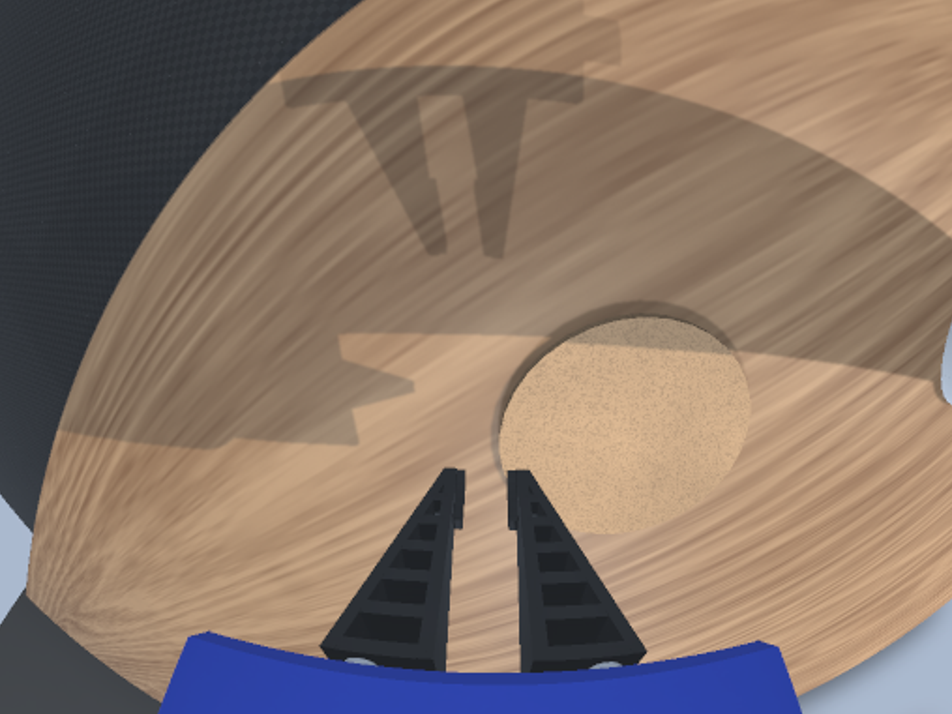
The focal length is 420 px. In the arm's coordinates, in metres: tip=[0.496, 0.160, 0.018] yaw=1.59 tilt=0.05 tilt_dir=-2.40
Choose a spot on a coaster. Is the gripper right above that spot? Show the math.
Coaster: pixel (626, 422)
Spot straight below the gripper: (492, 392)
Gap right in the image ≈ 0.050 m
Gap up in the image ≈ -0.009 m
Image right, in the arm's axes = (cos(yaw), sin(yaw)) = (cos(1.59), sin(1.59)) = (-0.019, 1.000)
Image up, in the arm's axes = (-sin(yaw), cos(yaw)) = (-1.000, -0.019)
Move = gap right × image right + gap up × image up = 0.050 × (-0.019, 1.000) + (-0.009) × (-1.000, -0.019) = (0.008, 0.050) m
New position = tip + move = (0.496, 0.160) + (0.008, 0.050) = (0.504, 0.210) m
Length of the move = √(0.008² + 0.050²) = 0.051 m
Lined up (within 0.02 m)? 0.051 ≥ 0.02, so no
